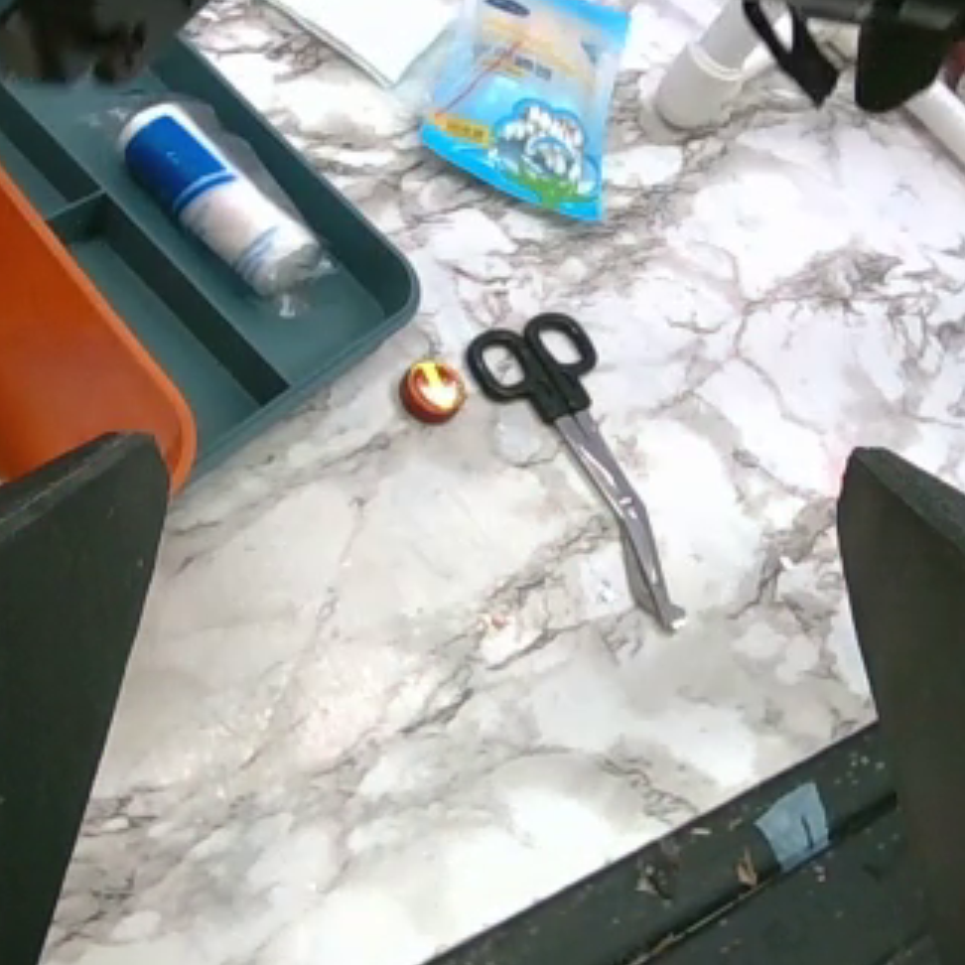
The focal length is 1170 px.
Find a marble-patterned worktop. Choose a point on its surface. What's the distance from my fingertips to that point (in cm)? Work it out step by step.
Where the fingertips would meet: pixel (488, 477), depth ≈ 14.9 cm
Marble-patterned worktop: pixel (829, 349), depth ≈ 59.7 cm
Ahead = object depth - fingertip depth = 59.7 - 14.9 = 44.8 cm
Right of the fingertips ≈ 15.5 cm
Down from the fingertips ≈ -0.9 cm
Distance = √(ahead² + right² + down²) = √(44.8² + 15.5² + (-0.9)²) = 47.4 cm
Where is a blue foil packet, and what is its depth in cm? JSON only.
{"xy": [531, 93], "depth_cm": 57.9}
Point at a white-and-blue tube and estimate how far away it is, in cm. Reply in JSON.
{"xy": [218, 198], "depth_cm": 44.7}
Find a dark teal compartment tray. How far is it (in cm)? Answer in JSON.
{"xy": [189, 332], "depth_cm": 44.0}
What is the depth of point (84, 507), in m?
0.125
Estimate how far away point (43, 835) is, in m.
0.114
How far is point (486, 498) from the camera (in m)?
0.458
